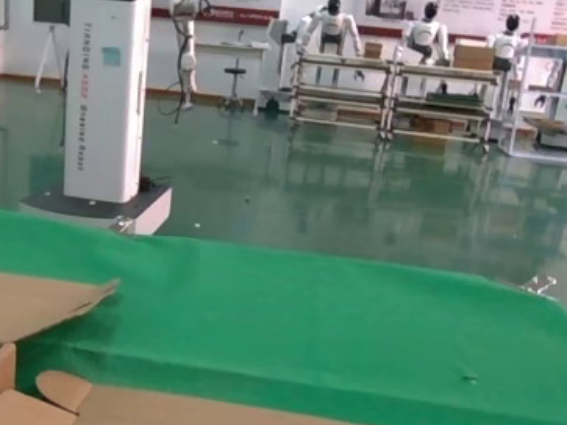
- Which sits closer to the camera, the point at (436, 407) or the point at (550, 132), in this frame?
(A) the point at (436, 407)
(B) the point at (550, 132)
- (A)
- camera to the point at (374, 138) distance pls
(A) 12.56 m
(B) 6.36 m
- (B)
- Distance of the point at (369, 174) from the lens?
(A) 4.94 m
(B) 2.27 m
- (A)
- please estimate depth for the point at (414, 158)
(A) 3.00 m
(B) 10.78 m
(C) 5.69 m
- (C)
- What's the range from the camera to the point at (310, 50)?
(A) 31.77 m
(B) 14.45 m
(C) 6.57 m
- (C)
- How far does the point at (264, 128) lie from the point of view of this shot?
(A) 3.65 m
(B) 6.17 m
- (B)
